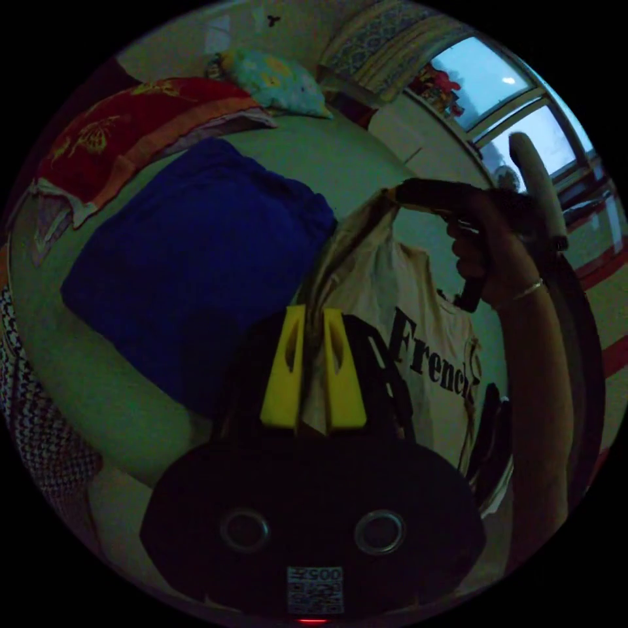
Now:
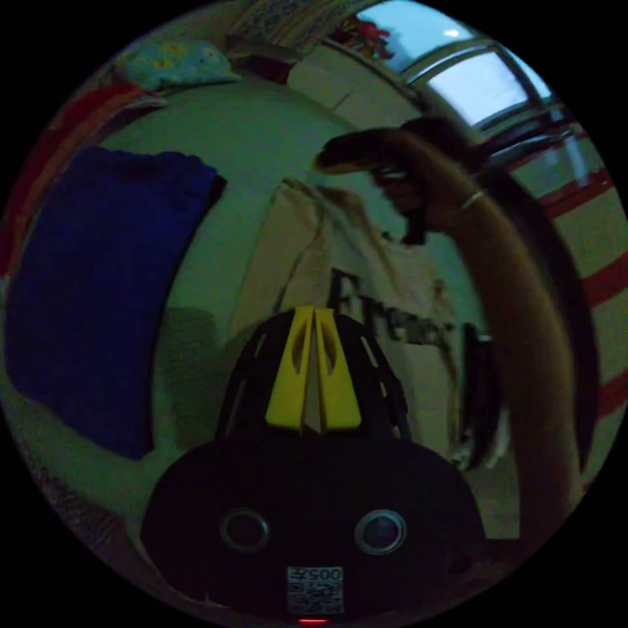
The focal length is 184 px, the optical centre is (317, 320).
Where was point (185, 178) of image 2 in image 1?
[310, 208]
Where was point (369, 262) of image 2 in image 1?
[425, 313]
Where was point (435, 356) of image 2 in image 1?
[460, 405]
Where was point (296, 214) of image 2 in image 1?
[382, 263]
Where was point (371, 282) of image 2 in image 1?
[424, 329]
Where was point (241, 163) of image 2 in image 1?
[343, 205]
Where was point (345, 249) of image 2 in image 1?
[411, 298]
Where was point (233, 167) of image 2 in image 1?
[337, 206]
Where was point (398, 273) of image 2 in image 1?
[444, 326]
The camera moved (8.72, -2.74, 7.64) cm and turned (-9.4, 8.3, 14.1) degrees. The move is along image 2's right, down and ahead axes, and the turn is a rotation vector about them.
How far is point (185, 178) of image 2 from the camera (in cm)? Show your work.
Same point in image 1: (310, 208)
Lens distortion: too large to triangulate
Depth ≈ 18.2 cm
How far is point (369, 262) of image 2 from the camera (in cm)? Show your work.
Same point in image 1: (425, 313)
Lens distortion: too large to triangulate
Depth ≈ 39.7 cm
